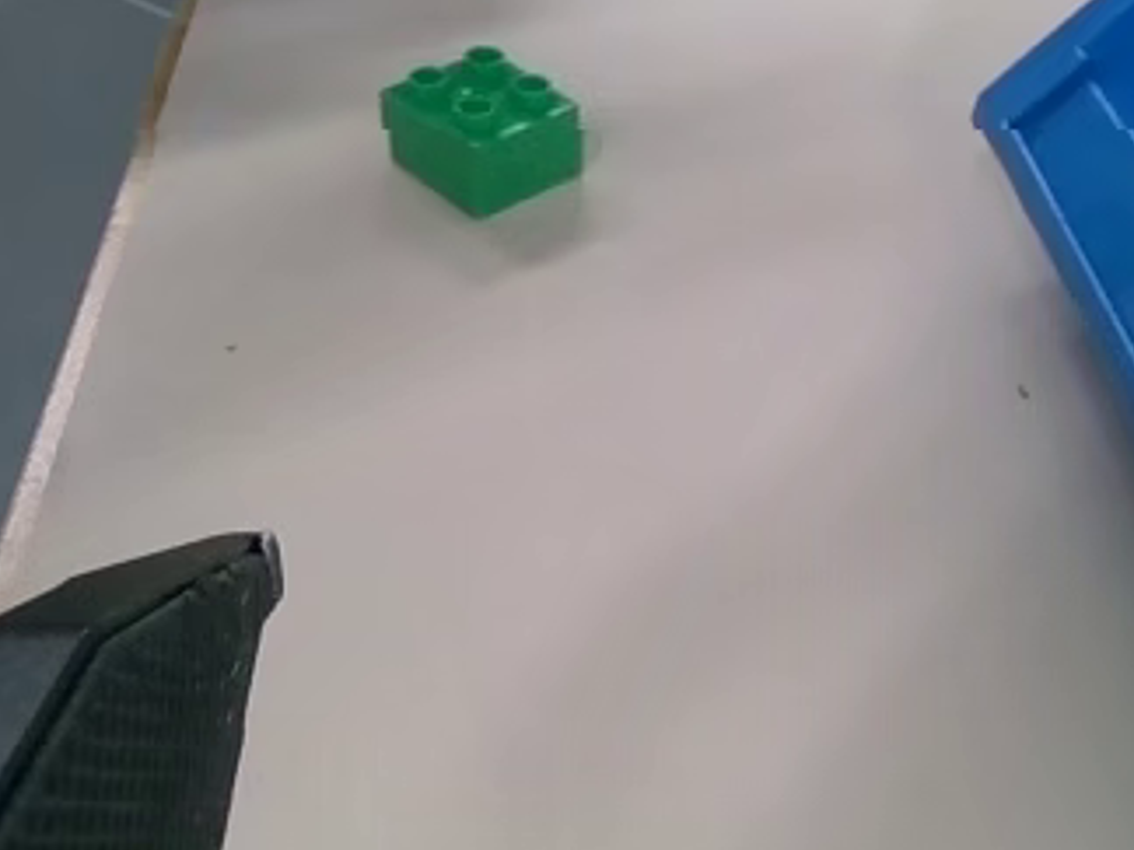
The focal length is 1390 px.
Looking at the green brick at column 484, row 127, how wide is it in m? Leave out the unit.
0.041
